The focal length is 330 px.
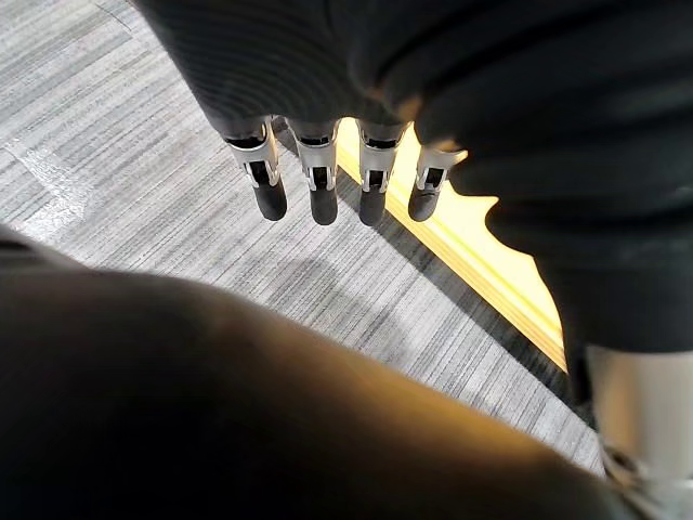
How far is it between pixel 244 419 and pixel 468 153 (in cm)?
6.8

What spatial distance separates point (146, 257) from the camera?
55.6cm

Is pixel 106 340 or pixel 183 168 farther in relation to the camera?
pixel 183 168

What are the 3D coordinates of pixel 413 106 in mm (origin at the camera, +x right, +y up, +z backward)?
(10, 28, -57)

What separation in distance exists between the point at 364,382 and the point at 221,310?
41 millimetres

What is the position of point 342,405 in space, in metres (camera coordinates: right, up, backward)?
(-0.003, -0.029, -0.071)

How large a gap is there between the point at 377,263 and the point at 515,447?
1.891 ft

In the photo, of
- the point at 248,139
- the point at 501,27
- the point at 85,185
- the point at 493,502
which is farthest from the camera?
the point at 85,185

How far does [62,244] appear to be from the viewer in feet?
1.75

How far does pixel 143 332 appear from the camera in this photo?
0.08 meters

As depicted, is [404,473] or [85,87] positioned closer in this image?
[404,473]

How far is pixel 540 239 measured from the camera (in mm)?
68

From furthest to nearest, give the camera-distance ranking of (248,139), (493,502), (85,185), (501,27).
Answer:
(85,185)
(248,139)
(493,502)
(501,27)

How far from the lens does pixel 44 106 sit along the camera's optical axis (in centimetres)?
58.1

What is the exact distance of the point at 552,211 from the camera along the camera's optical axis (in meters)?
0.06

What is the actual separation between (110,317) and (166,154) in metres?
0.64

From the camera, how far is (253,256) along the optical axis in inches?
23.39

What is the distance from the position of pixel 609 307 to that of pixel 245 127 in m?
0.10

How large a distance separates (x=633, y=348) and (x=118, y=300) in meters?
0.12

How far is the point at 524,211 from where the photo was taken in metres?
0.07

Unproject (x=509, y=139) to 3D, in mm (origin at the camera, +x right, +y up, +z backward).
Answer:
(24, 21, -52)

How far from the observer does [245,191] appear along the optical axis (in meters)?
0.62

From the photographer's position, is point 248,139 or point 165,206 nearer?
point 248,139
